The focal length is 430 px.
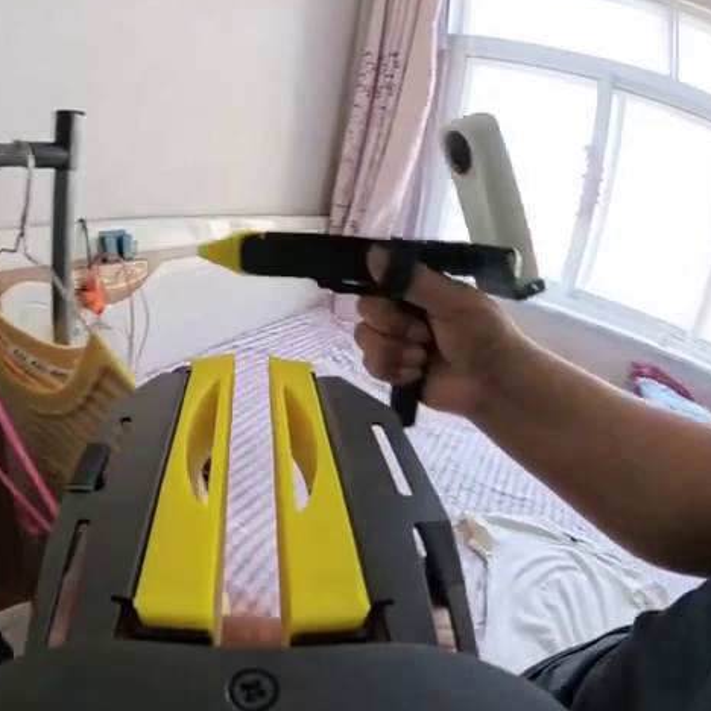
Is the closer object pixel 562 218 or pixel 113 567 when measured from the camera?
pixel 113 567

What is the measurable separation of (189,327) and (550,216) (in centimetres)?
182.1

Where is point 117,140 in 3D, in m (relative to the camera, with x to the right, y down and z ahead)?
(-0.596, -0.583, 0.923)

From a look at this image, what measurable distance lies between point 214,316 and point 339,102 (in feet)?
4.15

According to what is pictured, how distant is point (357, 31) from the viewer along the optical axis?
1.81 metres

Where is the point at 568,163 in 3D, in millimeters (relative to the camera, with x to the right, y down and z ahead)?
(1102, -917, 1924)

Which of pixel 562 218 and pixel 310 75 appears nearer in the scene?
pixel 310 75

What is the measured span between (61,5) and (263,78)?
82.0 cm

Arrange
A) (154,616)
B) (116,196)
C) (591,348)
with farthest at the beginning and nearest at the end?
1. (591,348)
2. (116,196)
3. (154,616)

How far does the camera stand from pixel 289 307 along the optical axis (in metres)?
1.89

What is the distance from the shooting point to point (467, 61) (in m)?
1.92

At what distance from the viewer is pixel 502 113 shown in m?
1.94

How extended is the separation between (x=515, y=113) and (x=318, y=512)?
2391 millimetres

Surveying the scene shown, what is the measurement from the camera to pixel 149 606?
5.5cm

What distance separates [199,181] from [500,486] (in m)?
1.31

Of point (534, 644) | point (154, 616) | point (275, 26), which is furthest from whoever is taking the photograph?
point (275, 26)

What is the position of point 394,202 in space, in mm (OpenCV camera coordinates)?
(199, -695, 1928)

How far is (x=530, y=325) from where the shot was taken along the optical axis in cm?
206.3

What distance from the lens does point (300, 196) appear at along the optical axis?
6.014ft

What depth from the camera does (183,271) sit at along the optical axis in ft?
3.98

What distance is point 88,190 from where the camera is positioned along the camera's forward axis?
0.89 meters

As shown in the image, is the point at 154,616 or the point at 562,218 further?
the point at 562,218

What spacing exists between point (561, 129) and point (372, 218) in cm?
107.5
